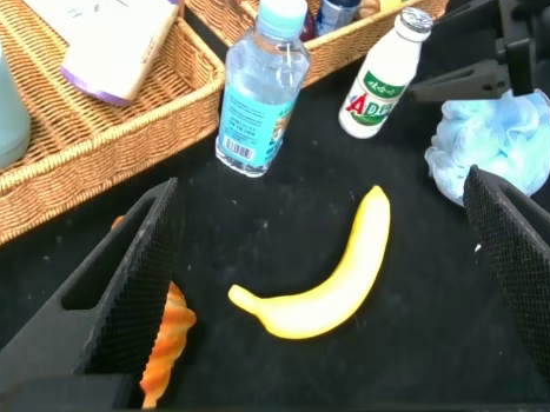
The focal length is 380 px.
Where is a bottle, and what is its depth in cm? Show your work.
Pixel: (267, 60)
Edges: (226, 66), (297, 92)
Span in pixels = √((297 - 226)² + (92 - 66)²) = 76 px
Physical span ≈ 5.7 cm
Distance from the camera = focal length × physical span / span in pixels = 380 × 5.7 / 76 = 28.5 cm
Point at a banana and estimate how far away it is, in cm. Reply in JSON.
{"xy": [302, 316], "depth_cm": 29.4}
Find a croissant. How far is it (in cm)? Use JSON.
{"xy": [178, 319], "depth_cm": 26.3}
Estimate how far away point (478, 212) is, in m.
0.114
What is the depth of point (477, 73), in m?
0.296
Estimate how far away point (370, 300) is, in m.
0.343
